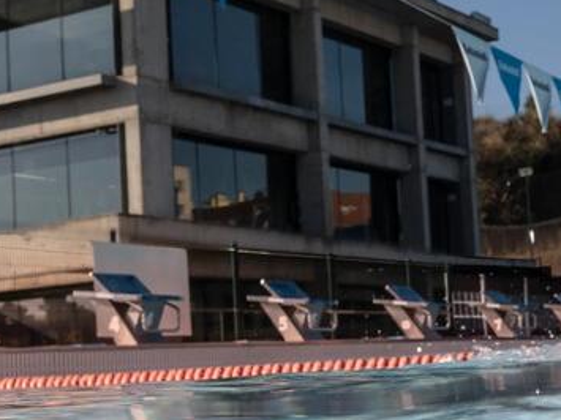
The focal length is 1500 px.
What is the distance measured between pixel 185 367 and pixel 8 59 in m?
9.55

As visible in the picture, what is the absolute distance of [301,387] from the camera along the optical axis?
236 inches

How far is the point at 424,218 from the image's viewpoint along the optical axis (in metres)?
26.6

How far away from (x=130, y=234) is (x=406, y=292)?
388 cm

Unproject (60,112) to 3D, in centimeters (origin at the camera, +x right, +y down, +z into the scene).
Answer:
(-310, -138, 2178)

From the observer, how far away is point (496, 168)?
44.2 meters

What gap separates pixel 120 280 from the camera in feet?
54.2

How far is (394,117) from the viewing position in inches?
1070

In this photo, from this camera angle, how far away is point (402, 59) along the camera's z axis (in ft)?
89.0

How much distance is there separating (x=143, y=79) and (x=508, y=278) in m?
10.1

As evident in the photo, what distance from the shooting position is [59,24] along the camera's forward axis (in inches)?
874

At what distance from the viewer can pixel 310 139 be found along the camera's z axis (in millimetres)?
24352

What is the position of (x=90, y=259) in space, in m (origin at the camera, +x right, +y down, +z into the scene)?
(-2.17, 0.58, 17.56)

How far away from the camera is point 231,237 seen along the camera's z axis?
866 inches

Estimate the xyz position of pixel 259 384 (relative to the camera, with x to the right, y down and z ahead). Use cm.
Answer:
(-8, 79, 679)
